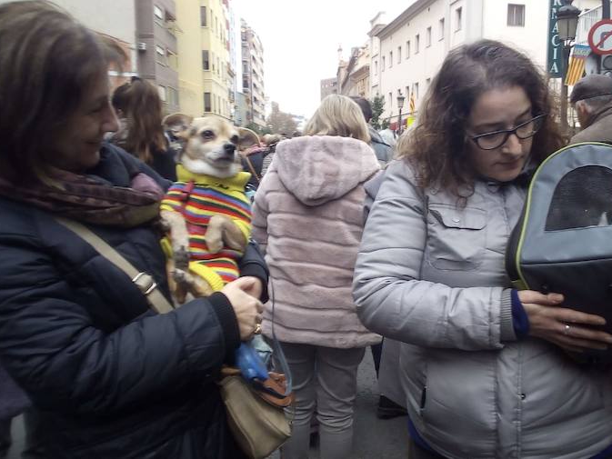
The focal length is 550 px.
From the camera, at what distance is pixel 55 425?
5.08ft

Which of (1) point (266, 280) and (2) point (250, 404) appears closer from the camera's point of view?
(2) point (250, 404)

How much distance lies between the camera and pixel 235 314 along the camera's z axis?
1515mm

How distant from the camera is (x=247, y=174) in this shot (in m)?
2.35

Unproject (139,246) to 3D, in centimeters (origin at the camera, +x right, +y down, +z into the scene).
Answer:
(-46, 5, 157)

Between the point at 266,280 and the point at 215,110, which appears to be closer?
the point at 266,280

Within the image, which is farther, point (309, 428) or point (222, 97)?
point (222, 97)

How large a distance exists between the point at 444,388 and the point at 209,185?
3.94ft

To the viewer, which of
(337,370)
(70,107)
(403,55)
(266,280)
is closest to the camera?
(70,107)

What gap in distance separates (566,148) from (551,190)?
5.7 inches

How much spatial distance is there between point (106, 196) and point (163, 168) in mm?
2588

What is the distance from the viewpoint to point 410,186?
1.80 meters

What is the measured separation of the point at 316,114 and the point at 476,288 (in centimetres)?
228

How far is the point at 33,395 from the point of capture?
4.42ft

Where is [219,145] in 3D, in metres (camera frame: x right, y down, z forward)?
(-0.37, -0.36, 2.39)

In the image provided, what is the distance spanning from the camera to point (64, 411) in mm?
1375

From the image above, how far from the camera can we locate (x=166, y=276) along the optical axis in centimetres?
167

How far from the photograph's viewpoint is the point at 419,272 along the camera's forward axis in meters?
1.73

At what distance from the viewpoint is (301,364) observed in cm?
334

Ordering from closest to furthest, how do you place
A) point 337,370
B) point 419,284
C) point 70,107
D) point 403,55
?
point 70,107, point 419,284, point 337,370, point 403,55

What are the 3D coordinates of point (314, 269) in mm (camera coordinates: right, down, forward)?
(50, 235, 3224)

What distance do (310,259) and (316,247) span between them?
0.08 meters

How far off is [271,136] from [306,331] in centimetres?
442
